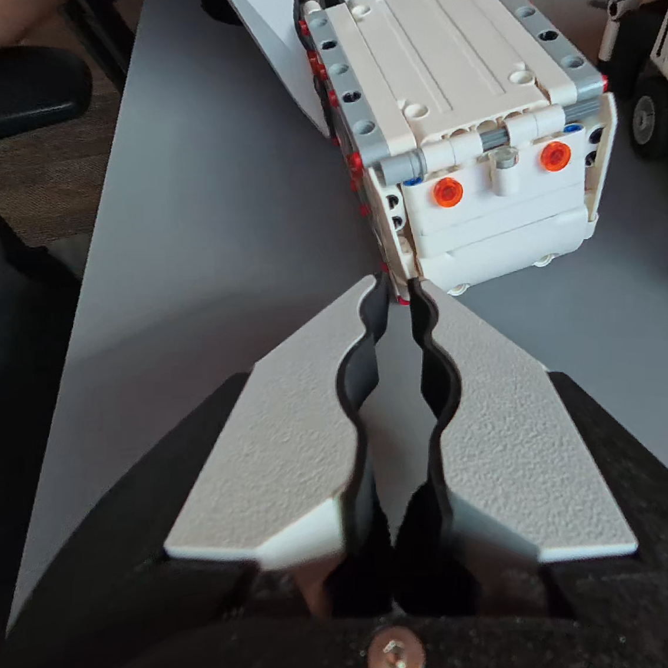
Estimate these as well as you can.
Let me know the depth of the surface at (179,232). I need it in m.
I'd estimate 0.222 m.
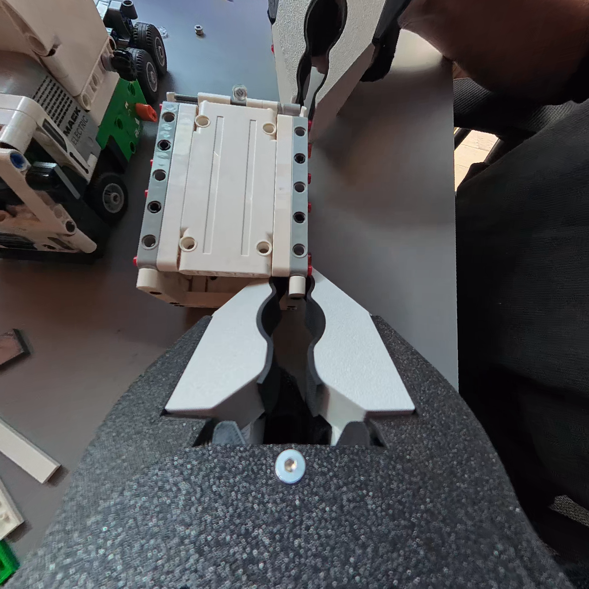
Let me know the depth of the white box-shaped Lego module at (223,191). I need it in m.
I'd estimate 0.112 m.
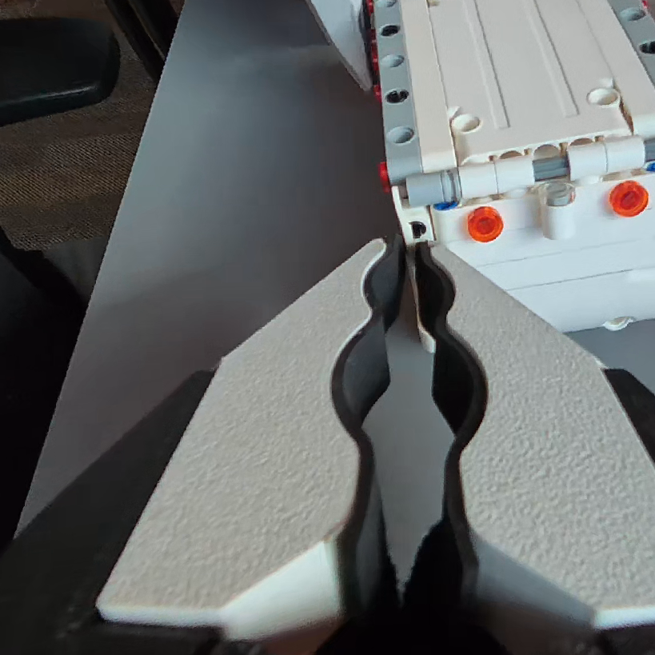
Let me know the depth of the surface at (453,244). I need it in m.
I'd estimate 0.149 m.
